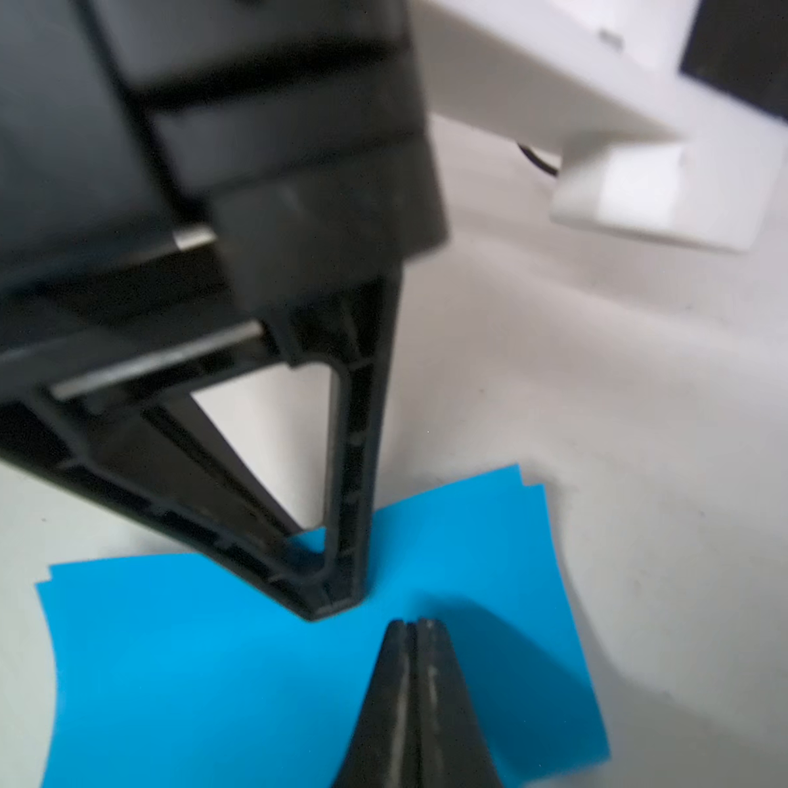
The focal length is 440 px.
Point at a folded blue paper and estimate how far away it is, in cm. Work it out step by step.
Location: (215, 669)
Opposite edges: (54, 726), (572, 614)
Size in pixels = √((572 - 54)² + (726 - 614)²) = 530 px
True size ≈ 12.2 cm
Distance from the camera = focal length × true size / size in pixels = 440 × 12.2 / 530 = 10.1 cm
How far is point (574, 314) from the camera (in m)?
0.153
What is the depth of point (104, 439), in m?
0.066
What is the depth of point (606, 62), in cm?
6.3
